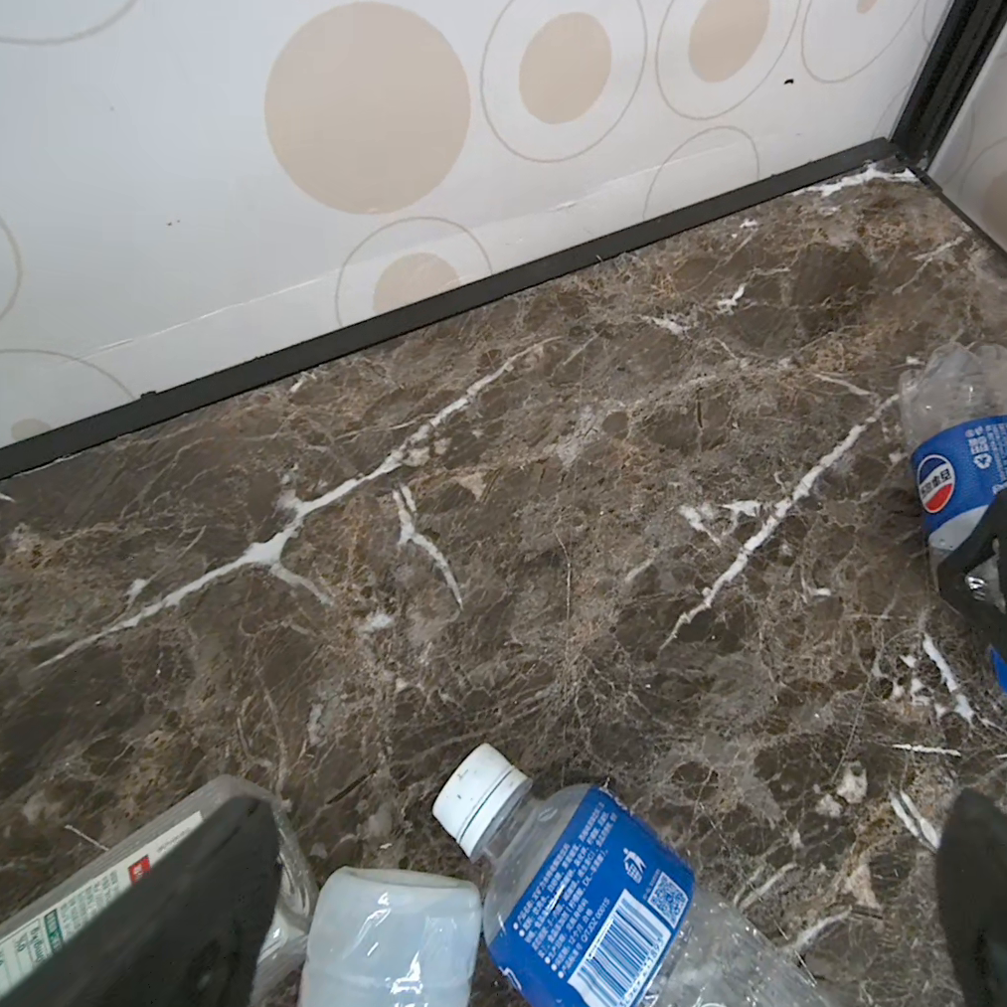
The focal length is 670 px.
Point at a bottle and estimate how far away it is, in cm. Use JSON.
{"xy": [396, 923], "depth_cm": 21.3}
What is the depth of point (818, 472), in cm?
37.0
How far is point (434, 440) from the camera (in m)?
0.365
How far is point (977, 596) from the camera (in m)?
0.289
